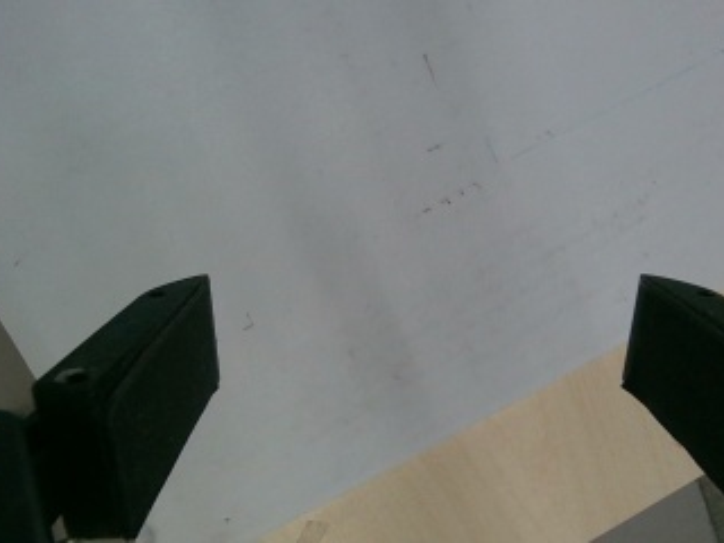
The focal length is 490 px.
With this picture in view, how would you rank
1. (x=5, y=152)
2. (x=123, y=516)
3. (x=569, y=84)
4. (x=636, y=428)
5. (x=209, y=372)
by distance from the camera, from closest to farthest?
(x=123, y=516) → (x=209, y=372) → (x=5, y=152) → (x=569, y=84) → (x=636, y=428)

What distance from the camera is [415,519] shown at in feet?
0.933

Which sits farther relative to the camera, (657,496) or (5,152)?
(657,496)

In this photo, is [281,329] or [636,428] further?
[636,428]

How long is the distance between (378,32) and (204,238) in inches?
5.19

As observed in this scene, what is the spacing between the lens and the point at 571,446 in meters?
0.294

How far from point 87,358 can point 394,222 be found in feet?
0.641

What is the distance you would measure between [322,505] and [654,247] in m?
0.231

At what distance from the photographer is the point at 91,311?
0.236 metres

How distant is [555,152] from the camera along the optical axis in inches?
10.16

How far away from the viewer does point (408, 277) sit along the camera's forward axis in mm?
254

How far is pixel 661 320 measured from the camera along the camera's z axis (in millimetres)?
84

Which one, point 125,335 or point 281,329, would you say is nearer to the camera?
point 125,335

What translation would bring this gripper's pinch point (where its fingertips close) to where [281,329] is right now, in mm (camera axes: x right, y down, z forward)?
(-52, 22, 136)

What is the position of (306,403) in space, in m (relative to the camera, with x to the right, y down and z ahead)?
(-0.028, 0.068, 0.253)

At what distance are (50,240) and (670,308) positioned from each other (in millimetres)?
248

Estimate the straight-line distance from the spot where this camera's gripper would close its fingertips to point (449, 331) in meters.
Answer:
0.154

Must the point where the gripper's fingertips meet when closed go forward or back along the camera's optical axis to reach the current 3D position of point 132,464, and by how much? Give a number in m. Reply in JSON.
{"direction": "back", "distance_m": 0.046}

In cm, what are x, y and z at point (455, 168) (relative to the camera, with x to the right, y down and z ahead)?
(4.8, -5.3, 25.2)

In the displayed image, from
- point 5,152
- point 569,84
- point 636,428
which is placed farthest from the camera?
point 636,428

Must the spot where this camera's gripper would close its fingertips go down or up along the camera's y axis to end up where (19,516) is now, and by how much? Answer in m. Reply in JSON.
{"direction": "down", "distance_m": 0.017}

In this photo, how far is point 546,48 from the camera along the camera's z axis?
0.252m

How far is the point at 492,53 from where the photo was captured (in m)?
0.249

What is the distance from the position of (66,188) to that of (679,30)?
0.325 metres

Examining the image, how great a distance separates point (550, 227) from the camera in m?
0.261

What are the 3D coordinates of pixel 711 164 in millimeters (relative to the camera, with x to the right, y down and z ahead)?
(197, -61, 270)

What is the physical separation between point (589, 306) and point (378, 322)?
118 millimetres
